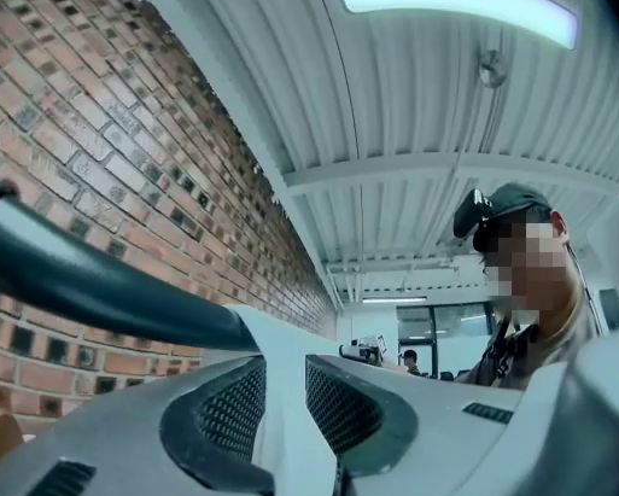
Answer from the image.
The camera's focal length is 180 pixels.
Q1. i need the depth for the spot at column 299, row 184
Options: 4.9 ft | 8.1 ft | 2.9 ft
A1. 4.9 ft

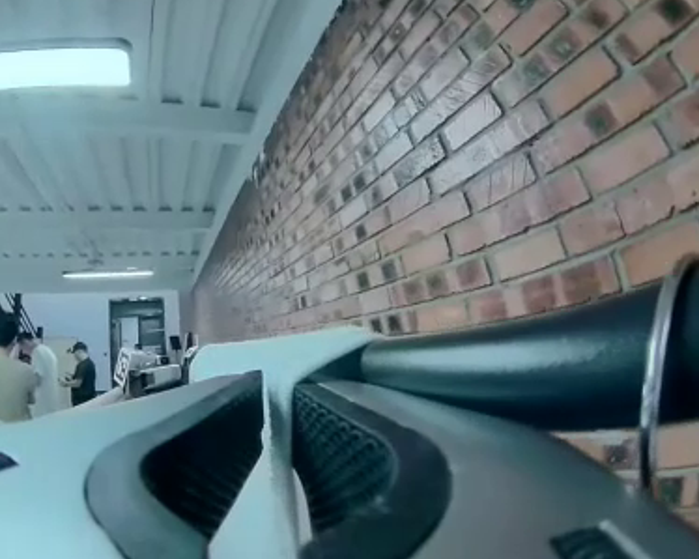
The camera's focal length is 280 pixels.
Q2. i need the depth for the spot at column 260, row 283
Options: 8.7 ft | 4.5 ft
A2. 4.5 ft

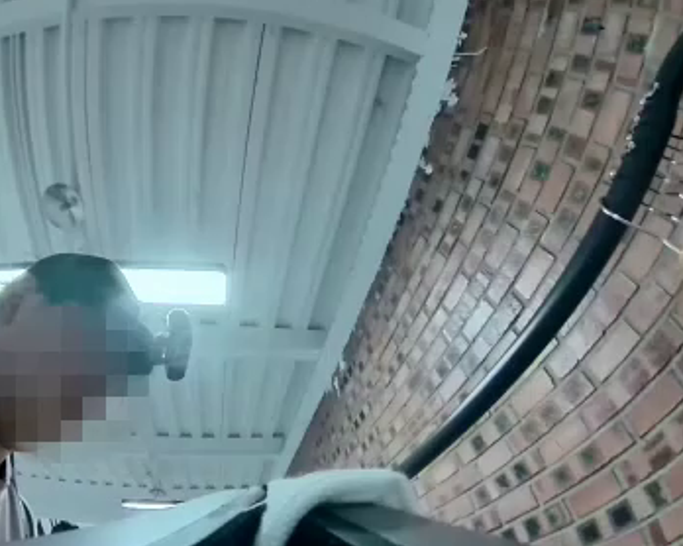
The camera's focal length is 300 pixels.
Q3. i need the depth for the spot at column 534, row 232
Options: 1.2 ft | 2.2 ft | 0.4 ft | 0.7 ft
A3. 2.2 ft

